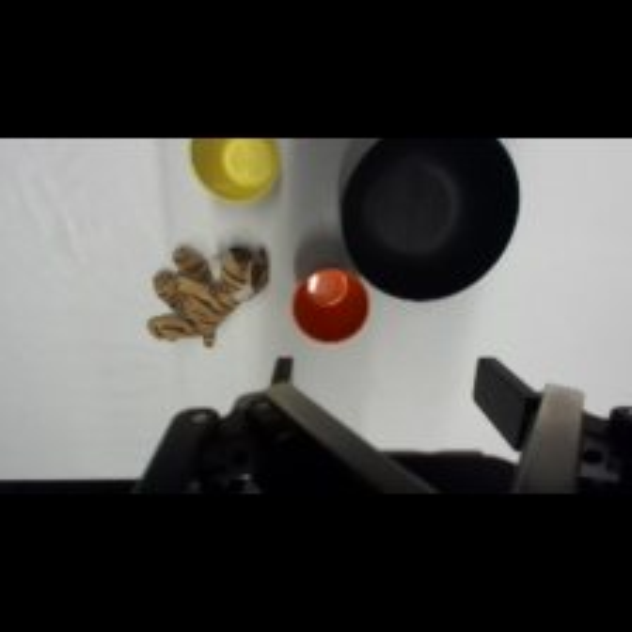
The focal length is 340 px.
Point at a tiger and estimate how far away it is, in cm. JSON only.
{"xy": [207, 292], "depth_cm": 35.5}
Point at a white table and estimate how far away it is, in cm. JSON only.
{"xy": [86, 241], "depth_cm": 39.3}
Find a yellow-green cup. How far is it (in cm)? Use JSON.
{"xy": [235, 165], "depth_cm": 36.9}
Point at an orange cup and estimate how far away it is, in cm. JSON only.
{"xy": [331, 306], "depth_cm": 42.4}
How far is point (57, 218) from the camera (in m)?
0.38
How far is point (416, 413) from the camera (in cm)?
49.1
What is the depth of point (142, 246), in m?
0.40
